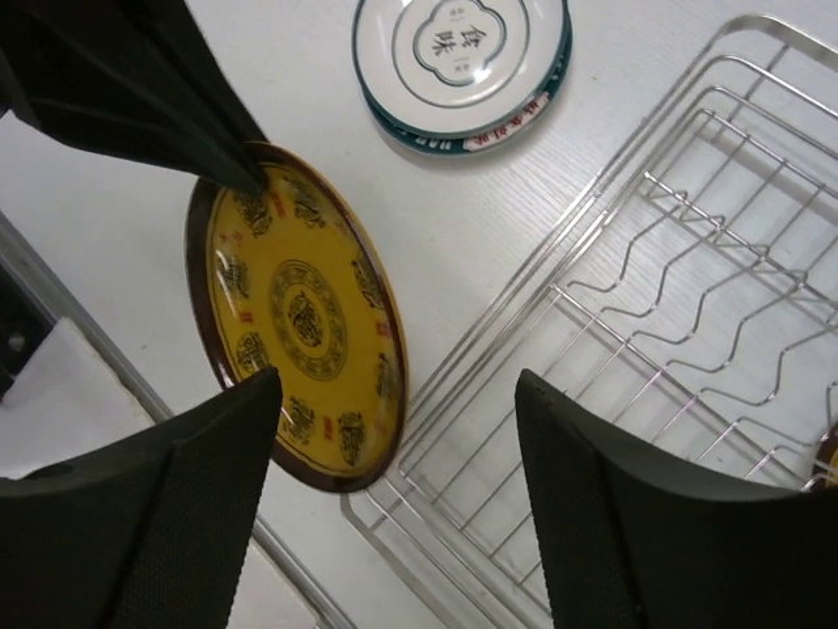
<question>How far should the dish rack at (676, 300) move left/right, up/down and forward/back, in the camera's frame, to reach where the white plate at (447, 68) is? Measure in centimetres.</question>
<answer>17.6 to the left, then 19.9 up, then 3.9 forward</answer>
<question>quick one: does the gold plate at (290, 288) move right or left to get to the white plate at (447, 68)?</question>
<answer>right</answer>
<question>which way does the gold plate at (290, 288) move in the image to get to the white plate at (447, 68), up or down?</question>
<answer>up</answer>
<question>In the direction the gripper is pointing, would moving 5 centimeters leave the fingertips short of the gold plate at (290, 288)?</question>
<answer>Yes.</answer>
